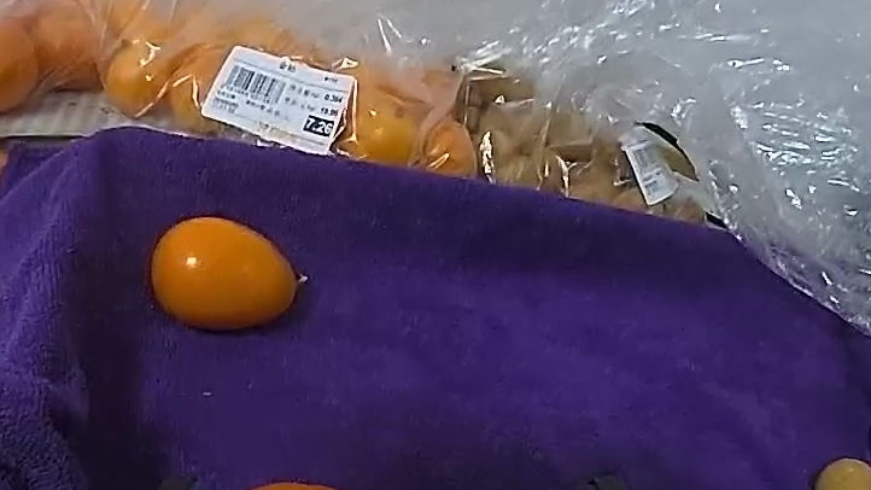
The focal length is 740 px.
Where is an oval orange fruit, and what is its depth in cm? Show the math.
Pixel: (218, 272)
Edges: (150, 261), (296, 290)
Size in pixels = √((296 − 150)² + (290 − 261)²) = 149 px
Actual size ≈ 4.4 cm
Distance from the camera = focal length × actual size ÷ size in pixels = 740 × 4.4 ÷ 149 = 21.9 cm
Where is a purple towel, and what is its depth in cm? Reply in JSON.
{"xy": [503, 333], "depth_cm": 25.7}
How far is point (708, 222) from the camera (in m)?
0.310
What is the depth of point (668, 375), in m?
0.264
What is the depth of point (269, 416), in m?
0.197
